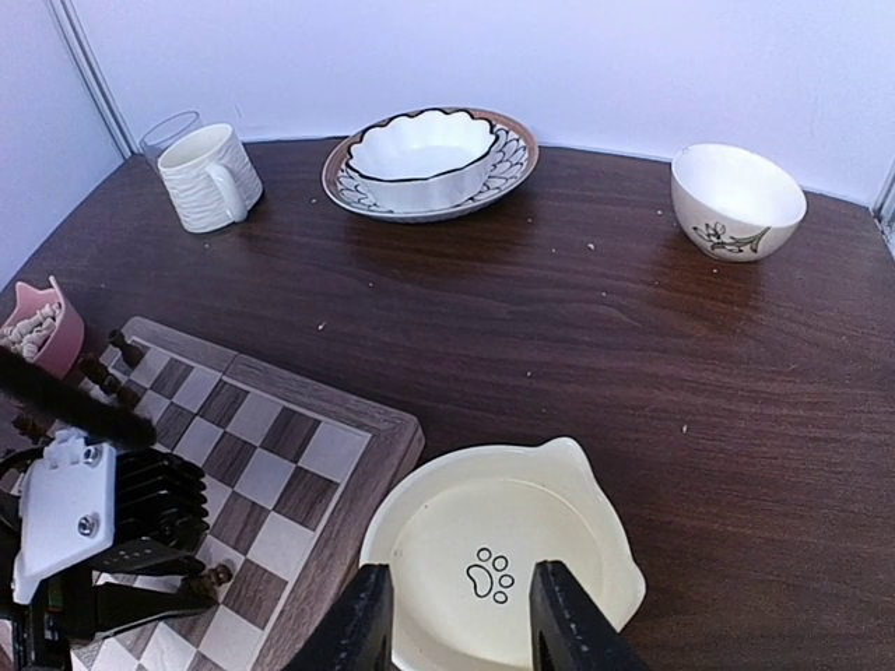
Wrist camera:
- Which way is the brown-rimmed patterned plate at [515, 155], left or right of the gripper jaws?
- Right
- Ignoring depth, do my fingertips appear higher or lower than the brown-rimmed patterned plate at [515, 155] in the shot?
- Lower
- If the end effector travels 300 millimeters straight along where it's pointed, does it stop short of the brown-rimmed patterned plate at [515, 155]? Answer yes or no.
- Yes
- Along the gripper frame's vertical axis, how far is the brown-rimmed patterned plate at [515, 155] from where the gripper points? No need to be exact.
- Up: 69 millimeters
